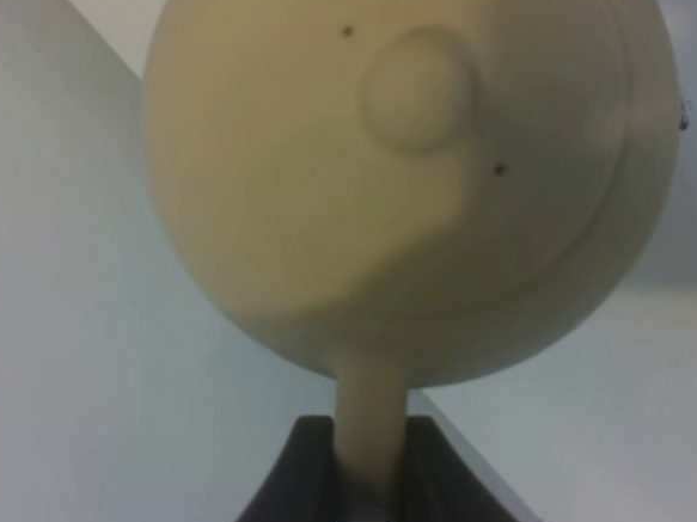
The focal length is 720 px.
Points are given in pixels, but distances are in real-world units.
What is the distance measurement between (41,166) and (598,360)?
29.5 centimetres

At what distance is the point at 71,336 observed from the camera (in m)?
0.385

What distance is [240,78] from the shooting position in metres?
0.091

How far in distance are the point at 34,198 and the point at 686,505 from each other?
33.8cm

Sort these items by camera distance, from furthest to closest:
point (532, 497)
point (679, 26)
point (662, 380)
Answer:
point (532, 497) > point (662, 380) > point (679, 26)

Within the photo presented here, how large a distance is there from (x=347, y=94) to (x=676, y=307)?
0.180 m

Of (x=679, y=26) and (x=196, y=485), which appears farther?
(x=196, y=485)

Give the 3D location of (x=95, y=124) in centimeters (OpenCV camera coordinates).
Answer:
(-13.5, -7.3, 39.0)

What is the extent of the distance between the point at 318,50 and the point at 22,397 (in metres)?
0.352

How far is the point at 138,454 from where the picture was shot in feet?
1.259

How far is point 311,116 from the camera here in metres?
0.088

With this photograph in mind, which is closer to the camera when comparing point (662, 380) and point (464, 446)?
point (662, 380)

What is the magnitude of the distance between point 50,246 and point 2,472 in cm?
11.8

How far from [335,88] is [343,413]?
4.4cm

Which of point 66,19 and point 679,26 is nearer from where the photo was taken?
point 679,26

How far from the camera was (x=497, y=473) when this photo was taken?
354 mm

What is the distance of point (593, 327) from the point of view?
260mm

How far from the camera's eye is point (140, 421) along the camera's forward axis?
38.4 cm

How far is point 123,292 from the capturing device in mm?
387

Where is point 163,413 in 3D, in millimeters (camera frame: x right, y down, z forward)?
(-97, 80, 384)

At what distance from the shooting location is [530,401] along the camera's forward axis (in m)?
0.304

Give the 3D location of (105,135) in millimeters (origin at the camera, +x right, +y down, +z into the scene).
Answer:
(-130, -67, 389)

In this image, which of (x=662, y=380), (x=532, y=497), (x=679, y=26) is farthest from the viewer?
(x=532, y=497)
